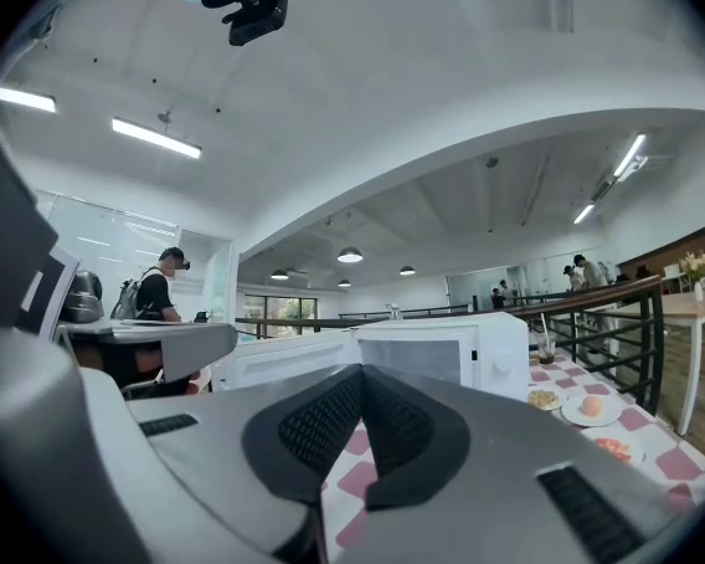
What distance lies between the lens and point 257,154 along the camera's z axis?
193.7cm

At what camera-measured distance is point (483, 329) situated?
311 mm

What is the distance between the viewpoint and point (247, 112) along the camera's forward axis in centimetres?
140.2

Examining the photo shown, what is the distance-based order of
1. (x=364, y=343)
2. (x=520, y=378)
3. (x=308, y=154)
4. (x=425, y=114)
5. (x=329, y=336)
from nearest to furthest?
(x=520, y=378) → (x=329, y=336) → (x=364, y=343) → (x=425, y=114) → (x=308, y=154)

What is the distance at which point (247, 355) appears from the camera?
12.25 inches

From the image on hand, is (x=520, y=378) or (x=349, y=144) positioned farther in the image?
(x=349, y=144)

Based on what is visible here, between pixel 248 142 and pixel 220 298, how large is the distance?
241.6 centimetres

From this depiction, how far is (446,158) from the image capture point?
3.637 feet

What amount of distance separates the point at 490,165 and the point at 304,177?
92.20 inches

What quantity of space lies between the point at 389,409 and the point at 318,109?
224.0 centimetres

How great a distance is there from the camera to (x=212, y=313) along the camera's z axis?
2.87m

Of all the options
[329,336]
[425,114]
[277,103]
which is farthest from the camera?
[277,103]

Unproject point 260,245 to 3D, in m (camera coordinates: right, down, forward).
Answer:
(-1.386, -0.530, 2.656)

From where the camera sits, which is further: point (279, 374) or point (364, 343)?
point (364, 343)

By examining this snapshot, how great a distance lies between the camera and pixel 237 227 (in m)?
2.87

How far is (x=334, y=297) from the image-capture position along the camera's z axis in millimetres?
4838

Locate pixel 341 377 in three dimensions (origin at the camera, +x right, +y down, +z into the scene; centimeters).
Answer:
(-0.6, 4.9, 9.2)

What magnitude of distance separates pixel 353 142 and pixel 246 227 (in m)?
2.34

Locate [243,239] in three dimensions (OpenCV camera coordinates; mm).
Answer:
(-1840, -696, 2924)

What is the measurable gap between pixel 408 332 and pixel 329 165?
1.86 m

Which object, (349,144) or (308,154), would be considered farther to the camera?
(308,154)

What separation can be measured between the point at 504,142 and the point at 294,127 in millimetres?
1971

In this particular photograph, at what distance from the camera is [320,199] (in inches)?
68.87
